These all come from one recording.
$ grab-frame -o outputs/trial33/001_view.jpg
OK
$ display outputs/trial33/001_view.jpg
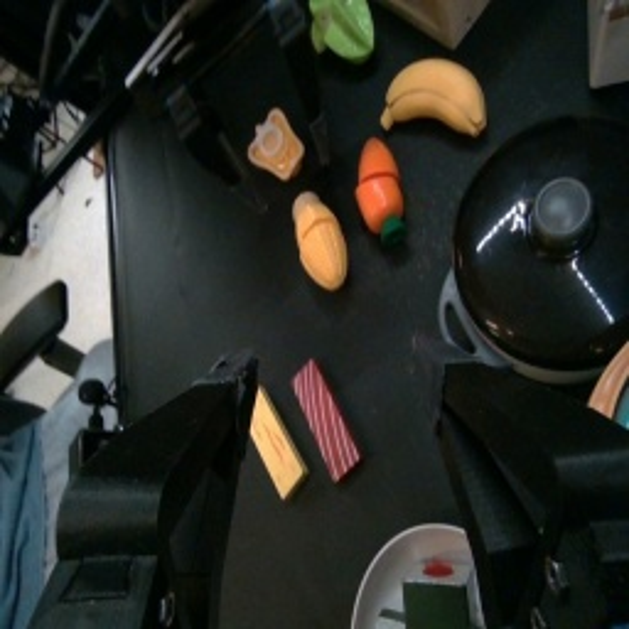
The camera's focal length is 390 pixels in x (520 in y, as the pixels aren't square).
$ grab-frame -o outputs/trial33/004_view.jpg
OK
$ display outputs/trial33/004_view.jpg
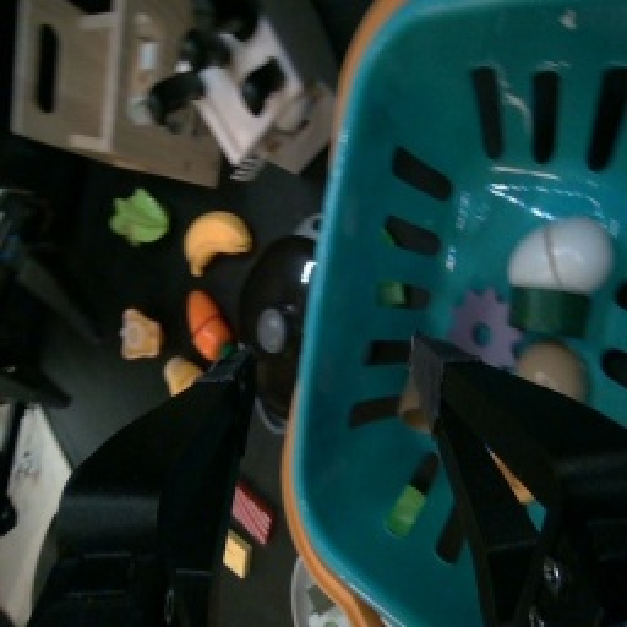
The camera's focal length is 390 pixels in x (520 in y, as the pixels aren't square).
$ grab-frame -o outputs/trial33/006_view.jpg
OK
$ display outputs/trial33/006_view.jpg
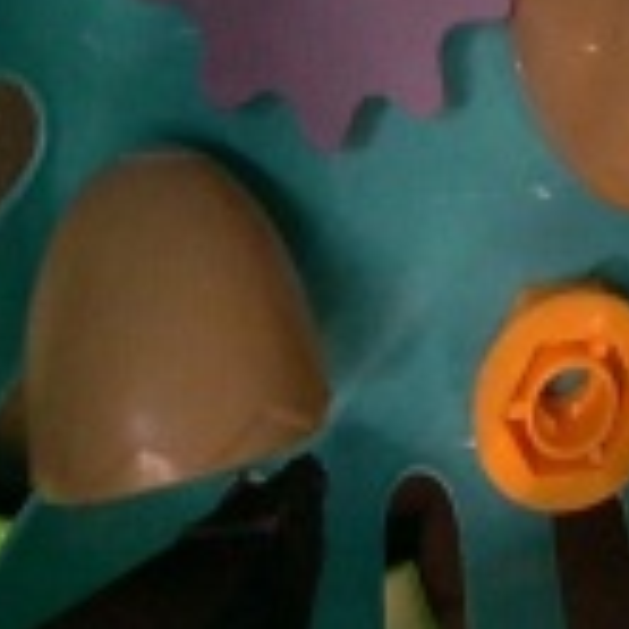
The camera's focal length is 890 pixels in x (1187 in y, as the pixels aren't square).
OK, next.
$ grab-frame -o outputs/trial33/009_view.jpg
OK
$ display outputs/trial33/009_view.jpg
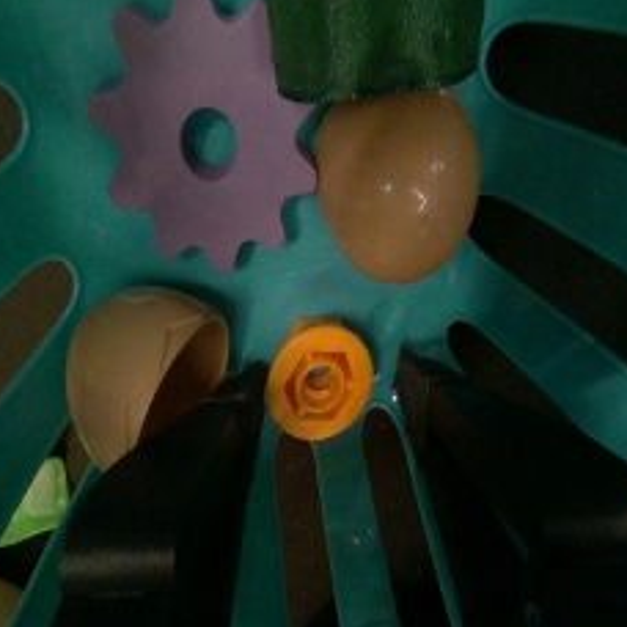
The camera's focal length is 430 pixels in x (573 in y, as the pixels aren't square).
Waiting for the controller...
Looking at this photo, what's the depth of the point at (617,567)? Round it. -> ~0.07 m
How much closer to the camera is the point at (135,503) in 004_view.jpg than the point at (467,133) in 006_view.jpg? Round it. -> 0.07 m
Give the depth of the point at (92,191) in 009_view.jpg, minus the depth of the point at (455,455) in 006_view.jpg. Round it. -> -0.05 m
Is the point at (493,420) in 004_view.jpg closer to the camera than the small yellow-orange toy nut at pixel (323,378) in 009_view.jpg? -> yes
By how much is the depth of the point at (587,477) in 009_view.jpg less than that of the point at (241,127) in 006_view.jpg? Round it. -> 0.07 m
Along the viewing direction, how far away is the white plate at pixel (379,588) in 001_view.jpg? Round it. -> ~0.23 m
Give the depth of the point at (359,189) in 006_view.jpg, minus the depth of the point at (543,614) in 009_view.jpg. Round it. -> 0.07 m
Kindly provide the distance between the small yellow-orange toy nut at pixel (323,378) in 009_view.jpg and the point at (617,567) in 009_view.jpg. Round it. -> ~0.09 m
